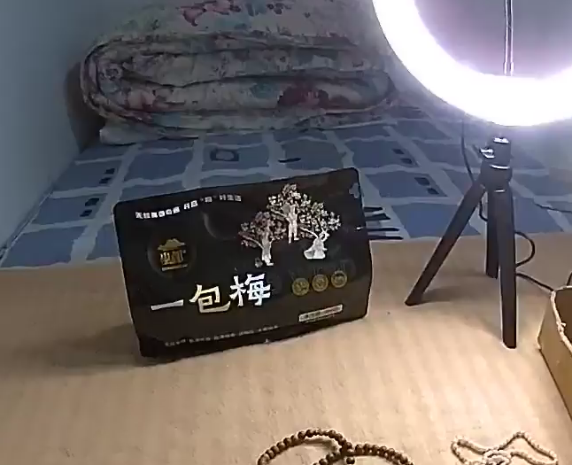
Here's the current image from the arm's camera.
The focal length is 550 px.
**Question:** Is the camera closer to the spot at pixel x=515, y=336 than to the spot at pixel x=380, y=94? Reply YES or NO.
**Answer:** YES

**Question:** How far is the spot at pixel x=273, y=84 away from the spot at pixel x=417, y=242? Give it in millimetres.
**Answer:** 635 millimetres

**Question:** Straight-line distance, the spot at pixel x=515, y=336 to the spot at pixel x=125, y=372? Give it in millimetres.
**Answer:** 388 millimetres

**Question:** Give me the depth of the spot at pixel x=130, y=74. Give it in millimetres.
**Answer:** 1135 millimetres

**Question:** Estimate how far from the lens the spot at pixel x=273, y=84 is. Give it in millimetres.
**Answer:** 1201 millimetres

**Question:** Depth of the spot at pixel x=313, y=258 from the viewer? Give it in millimetres.
**Answer:** 519 millimetres

**Question:** Estimate the camera's range to the spot at pixel x=125, y=372. Give it in millimetres.
**Answer:** 481 millimetres

